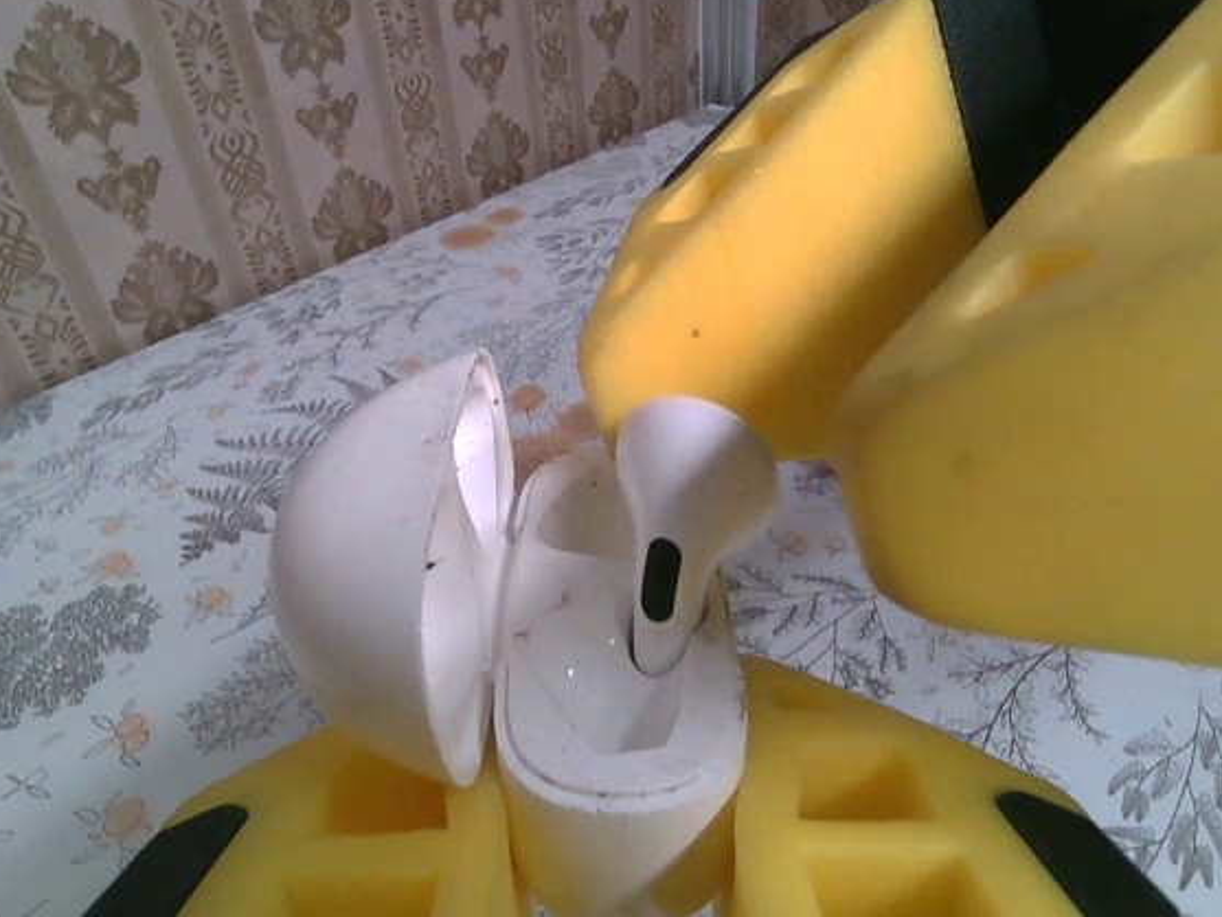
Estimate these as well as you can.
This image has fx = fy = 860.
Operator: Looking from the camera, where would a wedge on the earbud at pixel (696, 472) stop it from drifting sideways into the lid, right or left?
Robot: left
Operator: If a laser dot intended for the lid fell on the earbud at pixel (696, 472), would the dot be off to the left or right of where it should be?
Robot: right
